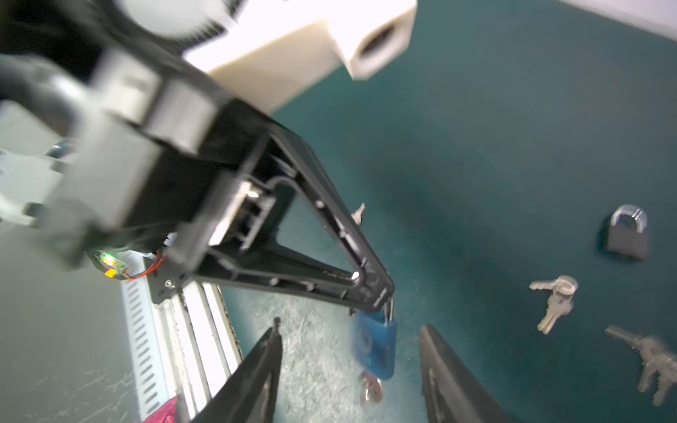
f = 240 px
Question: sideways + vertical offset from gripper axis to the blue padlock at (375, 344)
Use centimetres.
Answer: right 1.2 centimetres; down 1.2 centimetres

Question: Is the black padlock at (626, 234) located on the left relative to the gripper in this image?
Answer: no

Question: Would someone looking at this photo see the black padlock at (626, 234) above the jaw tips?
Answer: yes

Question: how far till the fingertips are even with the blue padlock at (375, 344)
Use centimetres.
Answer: around 0.6 centimetres

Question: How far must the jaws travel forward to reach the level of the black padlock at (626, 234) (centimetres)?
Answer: around 14.8 centimetres

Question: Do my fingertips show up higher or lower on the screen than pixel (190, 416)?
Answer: higher

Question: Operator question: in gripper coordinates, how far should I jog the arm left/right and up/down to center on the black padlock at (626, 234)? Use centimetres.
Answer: right 29.6 centimetres; down 5.5 centimetres

